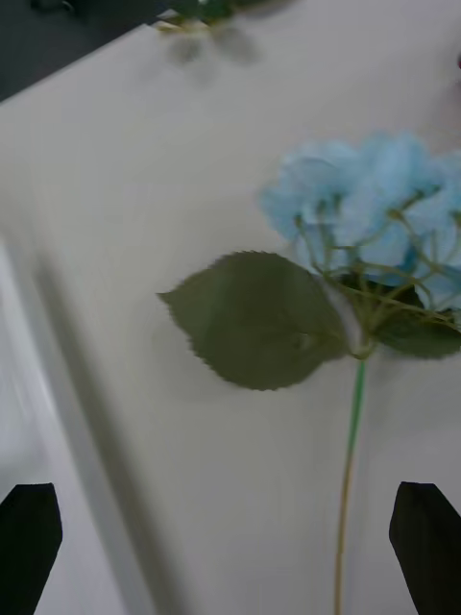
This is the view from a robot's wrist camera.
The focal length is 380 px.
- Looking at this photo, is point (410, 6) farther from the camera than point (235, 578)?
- Yes.
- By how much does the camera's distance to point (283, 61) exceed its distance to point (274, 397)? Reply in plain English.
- About 8.3cm.
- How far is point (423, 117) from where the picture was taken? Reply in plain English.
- Maybe 27.0cm.
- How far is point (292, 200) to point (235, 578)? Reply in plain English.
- ~20.9cm
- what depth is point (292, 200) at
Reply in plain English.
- Close to 21.2cm.
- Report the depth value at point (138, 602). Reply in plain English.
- 17.8cm from the camera.
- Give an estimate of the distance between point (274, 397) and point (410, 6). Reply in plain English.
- Somewhere around 33.3cm.
